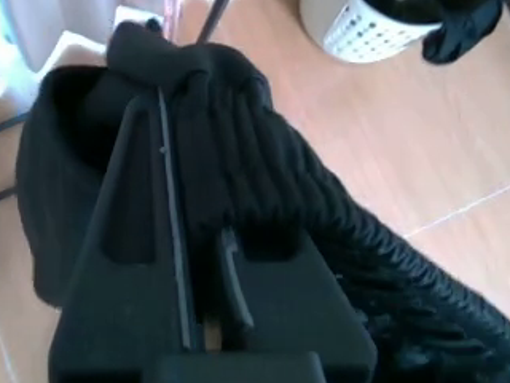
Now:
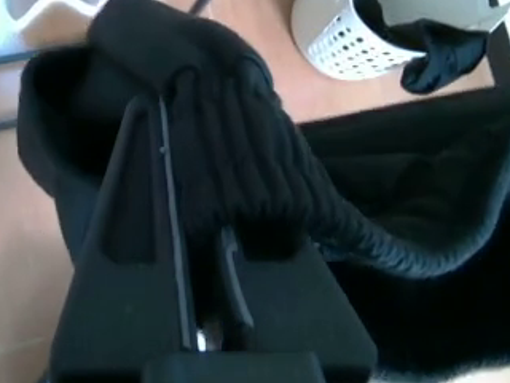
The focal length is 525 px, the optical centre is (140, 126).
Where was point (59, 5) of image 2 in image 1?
[74, 48]
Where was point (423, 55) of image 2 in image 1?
[438, 26]
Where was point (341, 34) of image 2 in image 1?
[353, 22]
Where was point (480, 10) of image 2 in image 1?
out of view
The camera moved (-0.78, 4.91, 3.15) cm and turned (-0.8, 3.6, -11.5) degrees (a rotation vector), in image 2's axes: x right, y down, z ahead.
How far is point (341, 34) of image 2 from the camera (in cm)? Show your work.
In image 1: (353, 22)
Lens distortion: small
With the camera's turn undone = (353, 22) rotated by (0.8, -3.6, 11.5) degrees = (333, 57)
Shift in y = 57 - 34 = 23 px
Pixels from centre = 57 - 126 = -69 px
Depth = (focal length × move down - pixels from centre × move ahead) / shift = (525 × 4.91 - (-69) × 3.15) / 23 = (2577.75 - (-217.35)) / 23 = 2795.1 / 23 = 121.5 cm
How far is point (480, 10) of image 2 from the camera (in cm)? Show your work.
In image 1: out of view, so can't triangulate
Depth by eye ≈ 121.4 cm
